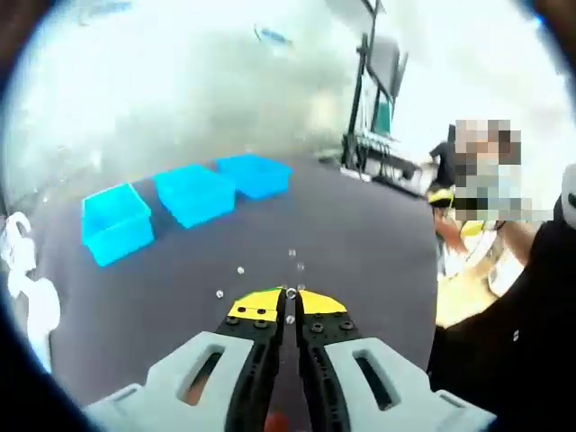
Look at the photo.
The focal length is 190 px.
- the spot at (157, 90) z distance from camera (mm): 348
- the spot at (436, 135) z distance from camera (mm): 2428
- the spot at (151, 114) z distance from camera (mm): 374
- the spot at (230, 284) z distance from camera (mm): 206
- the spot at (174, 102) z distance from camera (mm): 412
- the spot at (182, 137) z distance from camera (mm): 490
